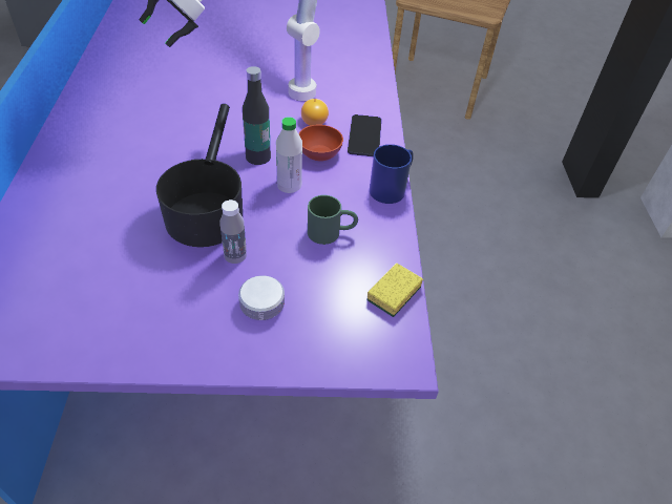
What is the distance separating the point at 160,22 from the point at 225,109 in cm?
70.0

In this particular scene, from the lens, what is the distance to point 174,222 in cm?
115.7

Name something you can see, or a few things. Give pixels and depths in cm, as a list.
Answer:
- mug (390, 179): 126.3 cm
- can (261, 297): 107.6 cm
- bottle (232, 233): 111.0 cm
- sponge (394, 289): 111.7 cm

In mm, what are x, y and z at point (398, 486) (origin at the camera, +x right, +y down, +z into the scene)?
(163, 612, 1526)

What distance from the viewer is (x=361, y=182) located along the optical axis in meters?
1.362

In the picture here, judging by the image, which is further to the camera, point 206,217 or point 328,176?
point 328,176

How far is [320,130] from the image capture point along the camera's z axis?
1.431 metres

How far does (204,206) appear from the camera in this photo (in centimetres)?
127.3

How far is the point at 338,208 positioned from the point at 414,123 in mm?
1531

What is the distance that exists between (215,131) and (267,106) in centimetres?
12.6

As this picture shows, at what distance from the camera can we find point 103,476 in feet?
4.930

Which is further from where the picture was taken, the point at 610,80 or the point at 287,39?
the point at 610,80

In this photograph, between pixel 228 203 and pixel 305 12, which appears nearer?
pixel 228 203

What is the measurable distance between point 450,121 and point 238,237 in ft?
5.808

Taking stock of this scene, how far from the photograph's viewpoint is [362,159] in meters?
1.419

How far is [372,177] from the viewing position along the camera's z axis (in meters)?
1.299

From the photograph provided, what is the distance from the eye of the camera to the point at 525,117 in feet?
8.860

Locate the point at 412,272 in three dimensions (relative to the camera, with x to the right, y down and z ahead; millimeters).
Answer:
(149, 40, 1148)
